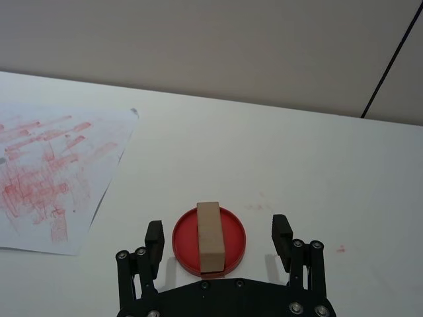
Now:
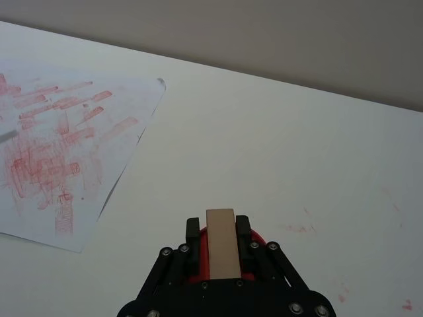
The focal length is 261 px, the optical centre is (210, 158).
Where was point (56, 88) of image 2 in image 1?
[38, 123]
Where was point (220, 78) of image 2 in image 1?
[184, 106]
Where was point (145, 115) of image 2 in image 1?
[122, 139]
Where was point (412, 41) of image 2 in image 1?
[325, 67]
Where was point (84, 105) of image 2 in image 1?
[66, 136]
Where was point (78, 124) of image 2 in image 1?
[62, 151]
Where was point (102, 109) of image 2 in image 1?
[83, 138]
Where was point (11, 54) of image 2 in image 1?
out of view
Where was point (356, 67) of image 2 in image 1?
[290, 89]
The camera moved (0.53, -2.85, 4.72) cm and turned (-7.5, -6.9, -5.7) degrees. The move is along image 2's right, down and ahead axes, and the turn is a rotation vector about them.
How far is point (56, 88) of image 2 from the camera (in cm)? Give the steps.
Same point in image 1: (38, 123)
Lens distortion: small
Without the rotation = (38, 123) rotated by (7.5, 6.9, 5.7) degrees = (81, 76)
Parallax in x = 81 - 56 = 25 px
Pixels from centre = 81 - 210 = -129 px
Depth = (focal length * move right - pixels from centre * move ahead) / parallax = (261 * 0.53 - (-129) * 4.72) / 25 = (138.33 - (-608.88)) / 25 = 747.21 / 25 = 29.9 cm
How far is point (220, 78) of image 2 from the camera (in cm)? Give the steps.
Same point in image 1: (184, 106)
Lens distortion: small
Without the rotation = (184, 106) rotated by (7.5, 6.9, 5.7) degrees = (222, 69)
Parallax in y = 69 - 78 = -9 px, too small to triangulate
Estimated depth ~ 31.2 cm
